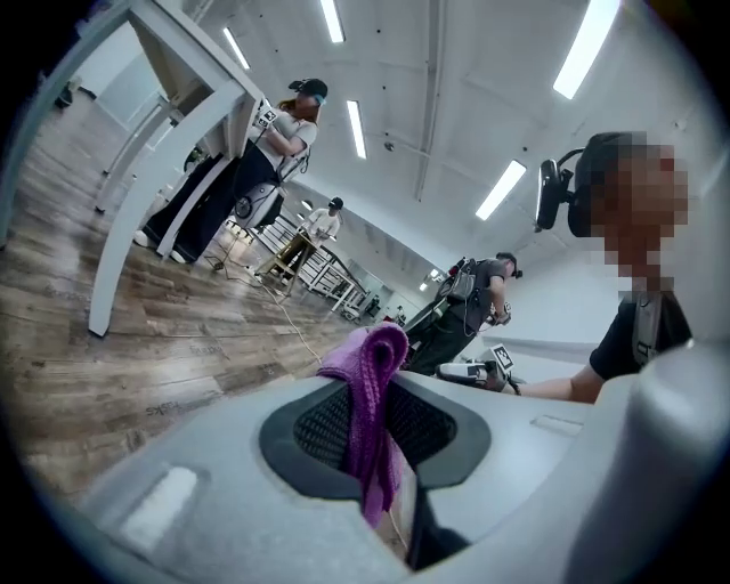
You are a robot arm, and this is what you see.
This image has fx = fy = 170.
<question>Which one is closer to the lens, the spot at pixel (x=299, y=178) or the spot at pixel (x=512, y=338), in this image?</question>
<answer>spot at pixel (x=512, y=338)</answer>
<question>Give the depth of the spot at pixel (x=402, y=232) relative to the camera. Answer in centimetres. Digits only.</question>
<answer>393</answer>
<question>i need the depth for the spot at pixel (x=379, y=292)
Answer in centimetres. Digits only.</question>
<answer>521</answer>
<question>Can you see whether the spot at pixel (x=464, y=297) or the spot at pixel (x=237, y=376) is farther from the camera?</question>
<answer>spot at pixel (x=464, y=297)</answer>
<question>From the camera's point of view, is the spot at pixel (x=282, y=288) more than 98 centimeters away?</question>
<answer>yes</answer>
<question>Distance, the spot at pixel (x=282, y=288) to the spot at pixel (x=237, y=376), in centimetres? Digits only.</question>
<answer>181</answer>
